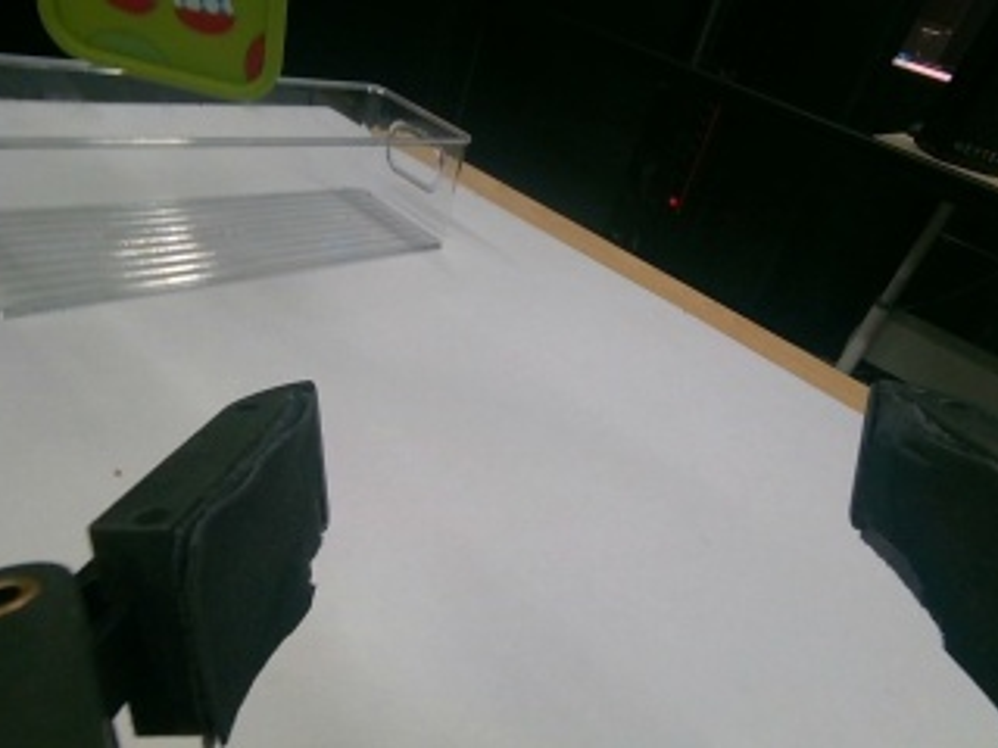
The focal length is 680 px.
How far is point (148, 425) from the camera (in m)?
0.25
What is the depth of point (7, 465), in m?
0.22
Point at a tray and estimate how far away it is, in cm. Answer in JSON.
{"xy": [182, 235], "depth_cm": 32.6}
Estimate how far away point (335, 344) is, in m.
0.32
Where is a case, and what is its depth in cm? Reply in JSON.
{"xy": [169, 32], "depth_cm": 23.2}
